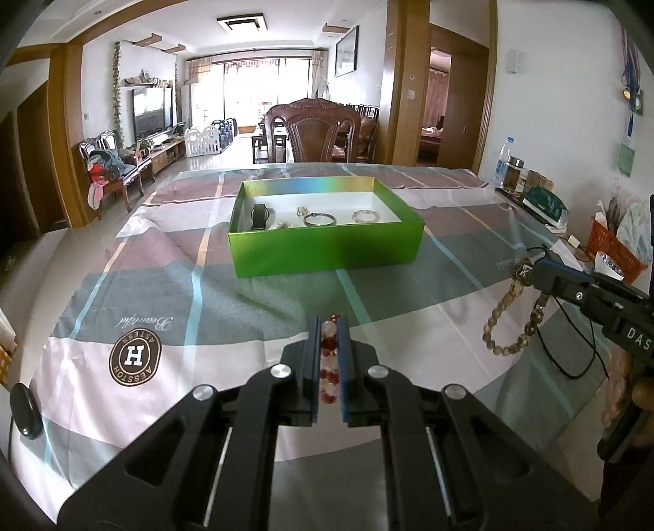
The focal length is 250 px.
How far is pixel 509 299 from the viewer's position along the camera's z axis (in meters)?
0.150

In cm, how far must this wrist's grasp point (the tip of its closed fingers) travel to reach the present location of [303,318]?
16.4

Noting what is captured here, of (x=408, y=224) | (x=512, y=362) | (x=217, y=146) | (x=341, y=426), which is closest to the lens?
(x=341, y=426)

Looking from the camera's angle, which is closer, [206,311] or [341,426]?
[341,426]

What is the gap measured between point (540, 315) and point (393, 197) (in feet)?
1.143

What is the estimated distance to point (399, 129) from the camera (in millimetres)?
2114

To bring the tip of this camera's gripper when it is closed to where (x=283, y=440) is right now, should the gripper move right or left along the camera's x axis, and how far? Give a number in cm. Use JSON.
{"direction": "left", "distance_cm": 3.8}

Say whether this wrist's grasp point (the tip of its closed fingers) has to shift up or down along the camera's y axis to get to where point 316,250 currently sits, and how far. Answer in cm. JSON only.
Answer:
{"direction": "up", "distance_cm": 4.7}

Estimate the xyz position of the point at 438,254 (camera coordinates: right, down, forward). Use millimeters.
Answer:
(196, -8, 415)

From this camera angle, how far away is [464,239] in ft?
1.530

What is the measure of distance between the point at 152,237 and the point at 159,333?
24.6 cm

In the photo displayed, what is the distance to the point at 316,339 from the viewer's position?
0.101 meters

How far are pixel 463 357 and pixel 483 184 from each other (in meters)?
0.815

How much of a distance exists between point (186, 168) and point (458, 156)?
161.74 inches

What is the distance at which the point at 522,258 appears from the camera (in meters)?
0.398

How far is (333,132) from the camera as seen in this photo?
1.061 m

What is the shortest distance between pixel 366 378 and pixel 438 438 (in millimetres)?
32

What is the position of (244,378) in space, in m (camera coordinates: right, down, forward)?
(-0.081, 0.117, 0.216)

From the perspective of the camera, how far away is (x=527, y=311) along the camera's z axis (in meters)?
0.302

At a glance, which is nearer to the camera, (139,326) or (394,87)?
(139,326)

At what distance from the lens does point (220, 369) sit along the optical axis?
22.1cm

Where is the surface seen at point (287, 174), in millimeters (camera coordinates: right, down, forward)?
(-117, -250, 710)

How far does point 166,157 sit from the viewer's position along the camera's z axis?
3412 millimetres

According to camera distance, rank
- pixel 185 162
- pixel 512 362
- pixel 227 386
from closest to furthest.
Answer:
pixel 227 386
pixel 512 362
pixel 185 162

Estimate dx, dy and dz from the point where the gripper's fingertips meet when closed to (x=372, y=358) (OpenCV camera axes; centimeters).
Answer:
(1.7, 0.4, -4.0)

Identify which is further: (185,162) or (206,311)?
(185,162)

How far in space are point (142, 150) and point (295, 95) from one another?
373.4 centimetres
